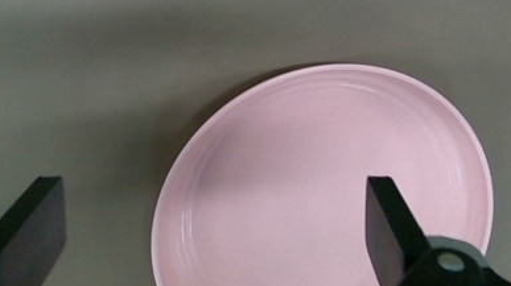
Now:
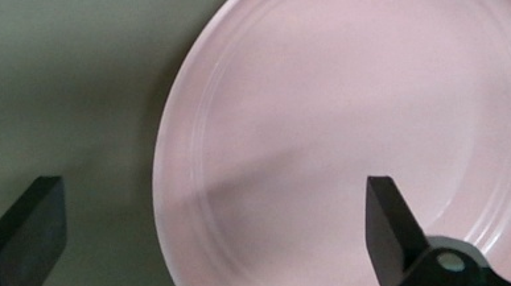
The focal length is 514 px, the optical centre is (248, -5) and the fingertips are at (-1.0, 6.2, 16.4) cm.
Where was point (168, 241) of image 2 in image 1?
[159, 268]
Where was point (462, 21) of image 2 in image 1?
[410, 133]
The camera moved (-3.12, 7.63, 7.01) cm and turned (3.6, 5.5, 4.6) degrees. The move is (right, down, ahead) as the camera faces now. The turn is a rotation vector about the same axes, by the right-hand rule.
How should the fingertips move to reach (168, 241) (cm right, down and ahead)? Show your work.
Match in image 1: (159, 268)
Lens distortion: small
Without the rotation = (159, 268) rotated by (-3.6, -5.5, -4.6) degrees = (128, 326)
Disparity in y = 326 - 241 = 85 px
Pixels from centre = 326 - (-5) = 331 px
Depth = (focal length * move down - pixels from centre * move ahead) / disparity = (514 * 7.63 - 331 * 7.01) / 85 = (3921.82 - 2320.31) / 85 = 1601.51 / 85 = 18.8 cm
Right of the camera = (x - centre x) * depth / focal length = (168 - 248) * 18.8 / 514 = -2.9 cm
Down from the camera = (y - centre y) * depth / focal length = (241 - (-5)) * 18.8 / 514 = 9.0 cm
From the fingertips = (right, down, depth) - fingertips = (-2.9, 9.0, 18.8) - (-1.0, 6.2, 16.4) = (-1.9, 2.8, 2.4) cm
If I closed now, would that point be between the fingertips? no
